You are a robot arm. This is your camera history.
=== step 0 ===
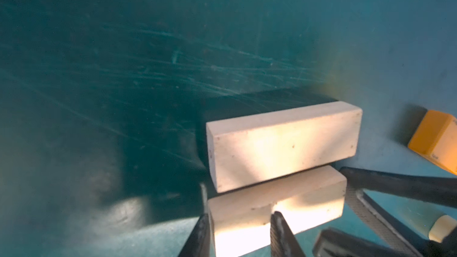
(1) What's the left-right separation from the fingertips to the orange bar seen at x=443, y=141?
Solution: 136 mm right
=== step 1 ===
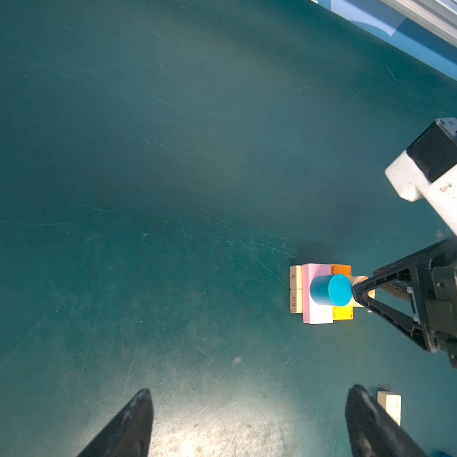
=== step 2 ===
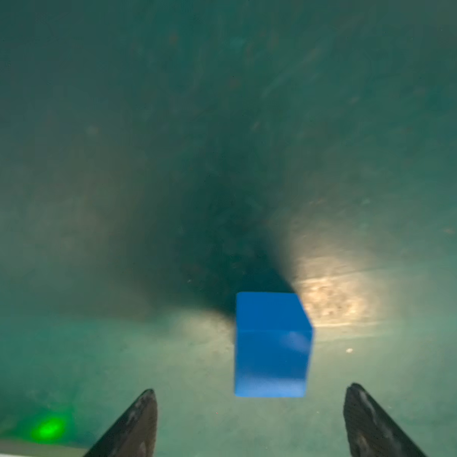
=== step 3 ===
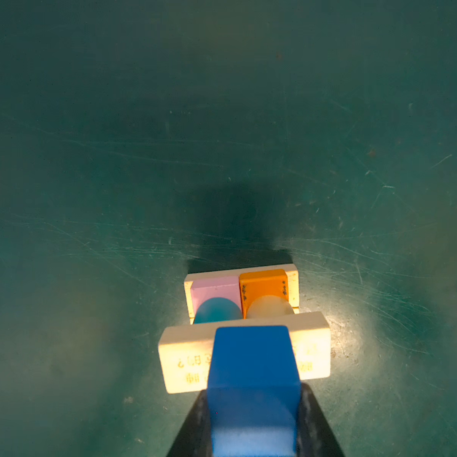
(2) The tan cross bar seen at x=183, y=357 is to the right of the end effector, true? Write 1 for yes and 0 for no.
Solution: 0
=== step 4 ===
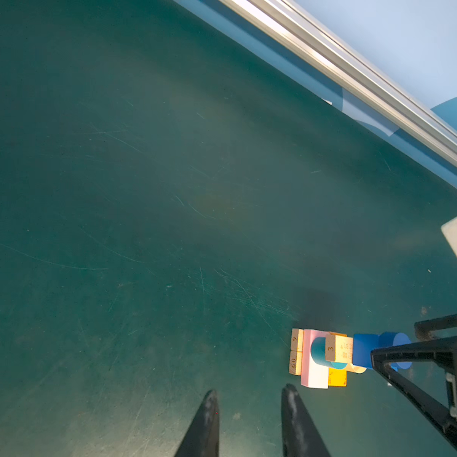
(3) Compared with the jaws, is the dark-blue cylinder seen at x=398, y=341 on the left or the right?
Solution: right
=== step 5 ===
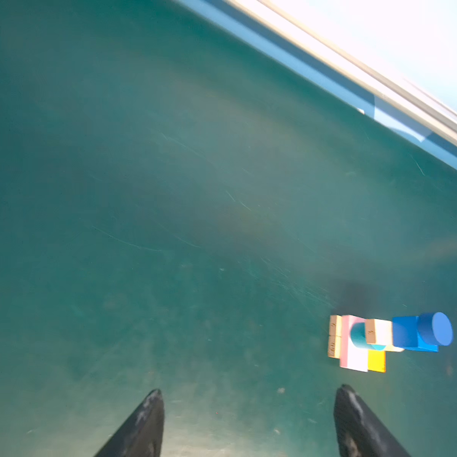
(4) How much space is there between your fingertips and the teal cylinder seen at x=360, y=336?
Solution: ~252 mm
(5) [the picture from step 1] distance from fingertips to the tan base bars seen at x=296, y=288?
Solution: ~200 mm
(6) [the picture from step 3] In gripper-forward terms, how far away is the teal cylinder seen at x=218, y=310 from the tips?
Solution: ~56 mm
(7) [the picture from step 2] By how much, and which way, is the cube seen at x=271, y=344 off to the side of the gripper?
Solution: 9 mm right
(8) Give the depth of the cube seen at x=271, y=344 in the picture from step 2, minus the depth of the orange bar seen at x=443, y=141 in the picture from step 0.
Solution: -39 mm
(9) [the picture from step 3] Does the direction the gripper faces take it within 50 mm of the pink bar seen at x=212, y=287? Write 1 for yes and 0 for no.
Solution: 1
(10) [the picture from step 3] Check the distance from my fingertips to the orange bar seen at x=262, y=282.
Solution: ~71 mm
